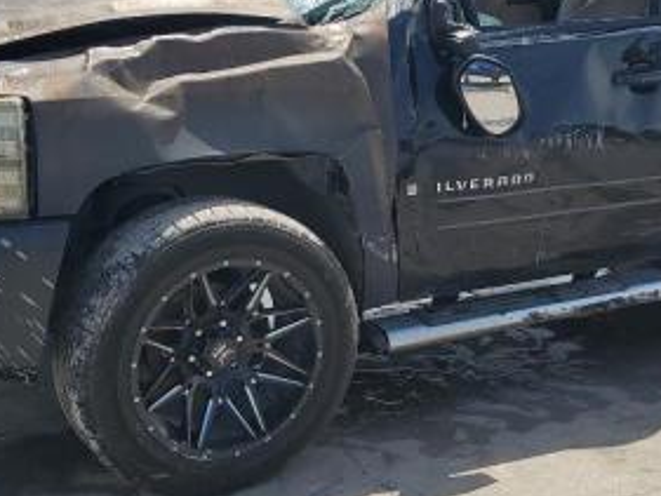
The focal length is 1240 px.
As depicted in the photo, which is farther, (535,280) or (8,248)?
(535,280)

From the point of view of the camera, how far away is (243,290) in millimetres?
3635

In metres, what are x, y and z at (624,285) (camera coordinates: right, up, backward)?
(1.08, -0.14, -4.50)

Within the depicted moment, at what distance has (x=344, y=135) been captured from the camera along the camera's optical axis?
376cm

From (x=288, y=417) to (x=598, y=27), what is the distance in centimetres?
174

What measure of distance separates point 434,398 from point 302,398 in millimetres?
913

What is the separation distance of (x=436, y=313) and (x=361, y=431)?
1.59ft

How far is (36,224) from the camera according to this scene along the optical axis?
338 cm

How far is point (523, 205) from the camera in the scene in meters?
4.18

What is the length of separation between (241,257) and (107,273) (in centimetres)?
38

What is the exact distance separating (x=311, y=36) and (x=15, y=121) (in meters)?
0.93

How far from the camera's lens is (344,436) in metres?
4.23

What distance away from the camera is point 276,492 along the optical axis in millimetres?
3793

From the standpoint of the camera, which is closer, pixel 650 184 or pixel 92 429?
pixel 92 429

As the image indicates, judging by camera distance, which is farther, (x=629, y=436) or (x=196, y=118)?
(x=629, y=436)

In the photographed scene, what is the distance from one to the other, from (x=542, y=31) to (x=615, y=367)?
4.93ft

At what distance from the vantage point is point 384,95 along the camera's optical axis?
12.6 feet

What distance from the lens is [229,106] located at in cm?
356

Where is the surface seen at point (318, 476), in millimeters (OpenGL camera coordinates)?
(-34, -713, -3912)

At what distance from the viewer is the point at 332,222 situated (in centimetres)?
391

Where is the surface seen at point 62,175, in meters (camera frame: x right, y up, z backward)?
(-0.71, 0.20, -3.38)
